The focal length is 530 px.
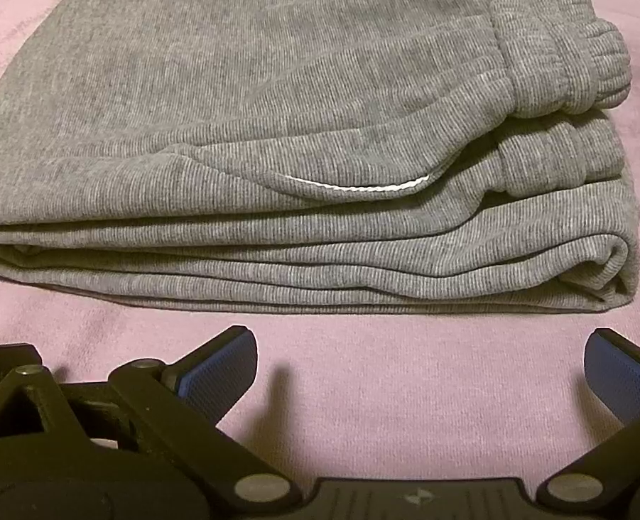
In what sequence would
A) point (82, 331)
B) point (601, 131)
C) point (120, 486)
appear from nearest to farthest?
1. point (120, 486)
2. point (601, 131)
3. point (82, 331)

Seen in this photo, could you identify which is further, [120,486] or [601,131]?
[601,131]

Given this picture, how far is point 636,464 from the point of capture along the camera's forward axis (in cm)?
5.6

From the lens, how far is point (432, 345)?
21.3cm

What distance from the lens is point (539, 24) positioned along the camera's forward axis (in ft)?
0.632

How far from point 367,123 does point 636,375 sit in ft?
0.468

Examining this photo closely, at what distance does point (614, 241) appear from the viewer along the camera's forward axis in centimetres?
18.4

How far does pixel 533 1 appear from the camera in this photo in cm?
20.5

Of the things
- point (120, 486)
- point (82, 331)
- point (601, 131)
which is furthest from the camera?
point (82, 331)

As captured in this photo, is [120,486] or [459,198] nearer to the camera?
[120,486]

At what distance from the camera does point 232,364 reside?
12.4cm

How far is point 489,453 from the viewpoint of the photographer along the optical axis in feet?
0.607

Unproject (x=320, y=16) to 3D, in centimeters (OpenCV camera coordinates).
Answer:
(-0.3, -12.4, 25.5)

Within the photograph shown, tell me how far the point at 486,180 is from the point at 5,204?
0.207m

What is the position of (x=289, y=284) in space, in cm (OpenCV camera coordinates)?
(-1.2, 1.0, 21.1)

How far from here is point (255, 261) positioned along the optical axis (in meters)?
0.213

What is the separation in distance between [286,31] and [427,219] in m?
0.130

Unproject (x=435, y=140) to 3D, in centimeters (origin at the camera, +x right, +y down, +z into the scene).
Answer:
(4.3, -4.5, 19.2)

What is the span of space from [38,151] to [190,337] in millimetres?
113

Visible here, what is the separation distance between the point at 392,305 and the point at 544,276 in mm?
63

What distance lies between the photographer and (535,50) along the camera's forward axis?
183mm

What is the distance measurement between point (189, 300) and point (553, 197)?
0.160 metres
